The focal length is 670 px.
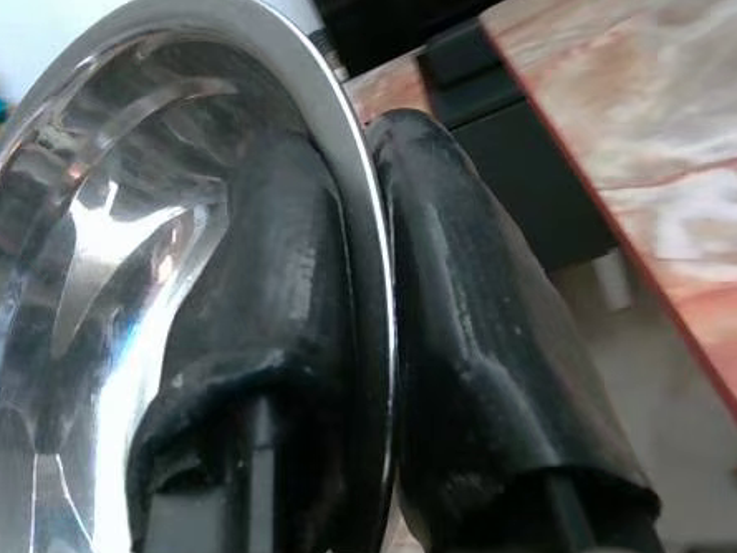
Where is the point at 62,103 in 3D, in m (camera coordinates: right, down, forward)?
(-0.074, -0.042, 0.156)

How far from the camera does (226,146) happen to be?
0.15 metres

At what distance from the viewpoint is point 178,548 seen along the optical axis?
0.217 ft

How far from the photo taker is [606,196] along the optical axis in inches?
15.44

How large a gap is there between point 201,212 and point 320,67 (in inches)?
3.14

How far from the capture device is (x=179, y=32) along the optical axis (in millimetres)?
126

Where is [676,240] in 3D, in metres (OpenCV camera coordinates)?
(0.151, -0.018, 0.336)

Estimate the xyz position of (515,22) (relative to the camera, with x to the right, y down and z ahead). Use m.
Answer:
(0.191, -0.330, 0.867)

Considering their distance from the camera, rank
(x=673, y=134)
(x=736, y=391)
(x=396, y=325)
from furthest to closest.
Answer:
(x=673, y=134) → (x=736, y=391) → (x=396, y=325)

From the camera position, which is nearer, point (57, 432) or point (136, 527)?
point (136, 527)

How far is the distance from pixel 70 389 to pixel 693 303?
24.9 centimetres

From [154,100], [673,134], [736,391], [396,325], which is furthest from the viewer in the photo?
[673,134]

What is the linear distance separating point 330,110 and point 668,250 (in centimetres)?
28.9

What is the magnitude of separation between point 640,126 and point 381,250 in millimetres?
426

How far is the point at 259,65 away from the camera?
0.11m

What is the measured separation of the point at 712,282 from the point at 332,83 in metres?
0.27

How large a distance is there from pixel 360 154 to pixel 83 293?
0.12 metres

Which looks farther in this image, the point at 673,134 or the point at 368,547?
the point at 673,134

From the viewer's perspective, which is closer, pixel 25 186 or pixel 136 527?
pixel 136 527

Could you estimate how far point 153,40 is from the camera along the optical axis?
134 millimetres

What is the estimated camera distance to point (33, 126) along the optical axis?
0.16 meters

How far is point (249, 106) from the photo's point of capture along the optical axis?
0.13m

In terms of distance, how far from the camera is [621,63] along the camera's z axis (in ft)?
1.81
